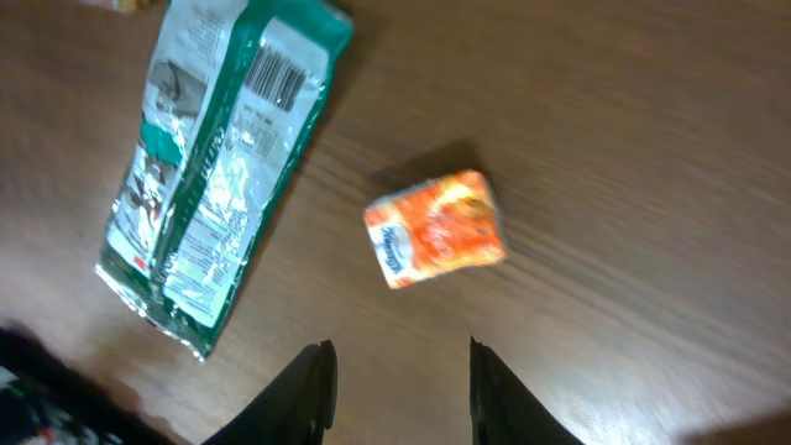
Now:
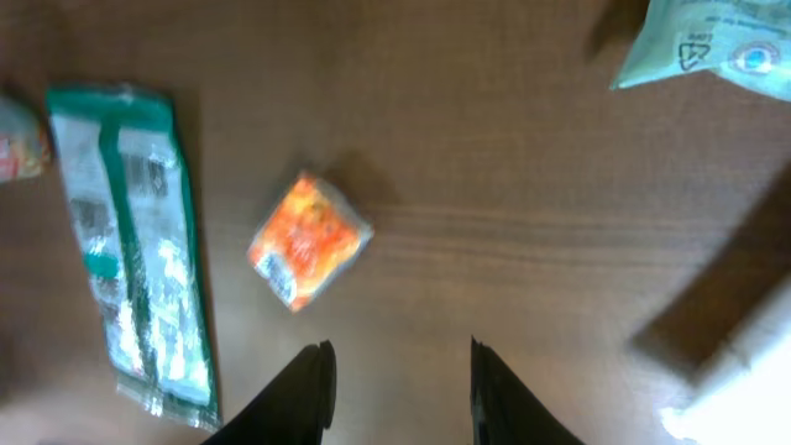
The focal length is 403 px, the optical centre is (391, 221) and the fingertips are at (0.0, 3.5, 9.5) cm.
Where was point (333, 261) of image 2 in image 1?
[464, 260]
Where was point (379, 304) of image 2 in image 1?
[470, 312]
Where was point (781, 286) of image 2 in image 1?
out of view
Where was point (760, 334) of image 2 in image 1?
out of view
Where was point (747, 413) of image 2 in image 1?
out of view
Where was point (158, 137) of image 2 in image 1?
[317, 50]
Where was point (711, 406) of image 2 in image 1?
out of view
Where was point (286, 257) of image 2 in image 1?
[413, 235]
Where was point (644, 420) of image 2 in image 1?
out of view
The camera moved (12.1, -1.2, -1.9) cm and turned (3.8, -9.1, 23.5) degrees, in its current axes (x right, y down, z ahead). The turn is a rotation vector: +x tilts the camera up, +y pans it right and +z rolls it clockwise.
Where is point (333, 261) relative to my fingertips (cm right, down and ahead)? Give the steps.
Match in image 1: (464, 260)
Lens distortion: small
With the camera's turn undone = (464, 260) rotated by (-3.8, 9.1, -23.5) degrees = (547, 241)
Parallax in x = 547 − 333 = 214 px
Pixels from centre = 547 − 391 = 156 px
Depth = (focal length × move right − pixels from centre × move ahead) / parallax = (403 × 12.1 − 156 × (-1.9)) / 214 = (4876.3 − (-296.4)) / 214 = 5172.7 / 214 = 24.2 cm
Right of the camera = (x − centre x) × depth / focal length = (333 − 391) × 24.2 / 403 = -3.5 cm
Down from the camera = (y − centre y) × depth / focal length = (261 − 221) × 24.2 / 403 = 2.4 cm
Offset = (right, down, depth) − fingertips = (-3.5, 2.4, 24.2) − (0.0, 3.5, 9.5) = (-3.5, -1.1, 14.7) cm
Would the fingertips close on that exact spot? no
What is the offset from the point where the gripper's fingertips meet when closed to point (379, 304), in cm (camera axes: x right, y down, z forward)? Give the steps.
Match in image 1: (470, 312)
Lens distortion: small
With the camera's turn undone = (470, 312) rotated by (-3.8, 9.1, -23.5) degrees = (577, 290)
Parallax in x = 577 − 379 = 198 px
Pixels from centre = 577 − 391 = 186 px
Depth = (focal length × move right − pixels from centre × move ahead) / parallax = (403 × 12.1 − 186 × (-1.9)) / 198 = (4876.3 − (-353.4)) / 198 = 5229.7 / 198 = 26.4 cm
Right of the camera = (x − centre x) × depth / focal length = (379 − 391) × 26.4 / 403 = -0.8 cm
Down from the camera = (y − centre y) × depth / focal length = (304 − 221) × 26.4 / 403 = 5.4 cm
Offset = (right, down, depth) − fingertips = (-0.8, 5.4, 26.4) − (0.0, 3.5, 9.5) = (-0.8, 1.9, 16.9) cm
Would the fingertips close on that exact spot? no
